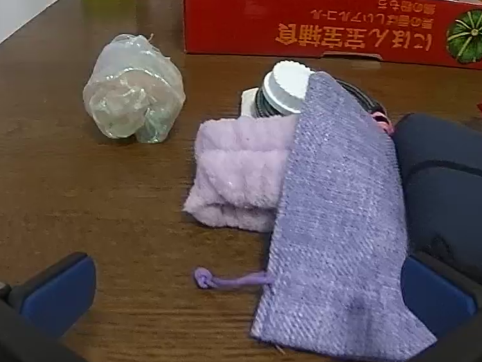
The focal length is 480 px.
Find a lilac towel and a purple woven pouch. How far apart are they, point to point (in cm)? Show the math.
Lilac towel: at (232, 166), depth ≈ 22.6 cm
Purple woven pouch: at (335, 211), depth ≈ 20.9 cm
Offset in the image plane ≈ 5.0 cm
Depth offset = 22.6 - 20.9 = 1.7 cm
Distance = √(offset in the image plane² + depth offset²) = √(5.0² + 1.7²) = 5.3 cm
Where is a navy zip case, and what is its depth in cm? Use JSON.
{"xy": [470, 199], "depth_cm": 20.8}
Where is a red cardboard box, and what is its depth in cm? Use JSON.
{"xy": [342, 25], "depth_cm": 43.9}
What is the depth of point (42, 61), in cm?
43.9
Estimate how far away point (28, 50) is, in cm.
46.5
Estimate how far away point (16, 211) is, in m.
0.24
